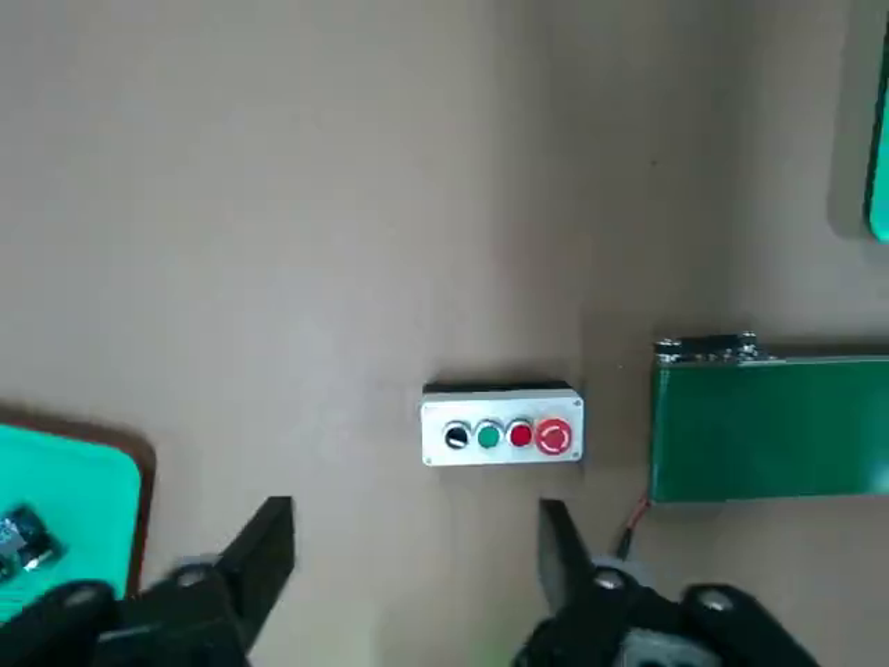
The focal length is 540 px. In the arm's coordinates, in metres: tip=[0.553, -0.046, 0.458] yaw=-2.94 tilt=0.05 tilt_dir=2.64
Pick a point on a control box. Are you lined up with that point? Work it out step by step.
Control box: at (500, 424)
Where the gripper would land: (429, 320)
Gap right in the picture ≈ 0.074 m
Gap up in the picture ≈ -0.103 m
Picture right, in the arm's axes = (cos(yaw), sin(yaw)) = (cos(-2.94), sin(-2.94)) = (-0.980, -0.200)
Picture up, in the arm's axes = (-sin(yaw), cos(yaw)) = (0.200, -0.980)
Move = gap right × picture right + gap up × picture up = 0.074 × (-0.980, -0.200) + (-0.103) × (0.200, -0.980) = (-0.093, 0.086) m
Goal = tip + move = (0.553, -0.046) + (-0.093, 0.086) = (0.460, 0.040) m
Length of the move = √((-0.093)² + 0.086²) = 0.127 m
Lined up (within 0.02 m)? 0.127 ≥ 0.02, so no
